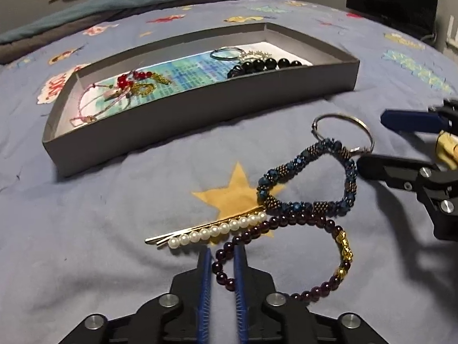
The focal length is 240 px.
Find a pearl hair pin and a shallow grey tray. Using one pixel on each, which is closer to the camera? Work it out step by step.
Pearl hair pin: at (222, 227), depth ≈ 12.5 cm
Shallow grey tray: at (143, 125), depth ≈ 15.9 cm
Depths: 12.5 < 15.9
Answer: pearl hair pin
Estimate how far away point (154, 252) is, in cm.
11.5
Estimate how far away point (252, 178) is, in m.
0.144
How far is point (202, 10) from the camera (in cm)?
67.7
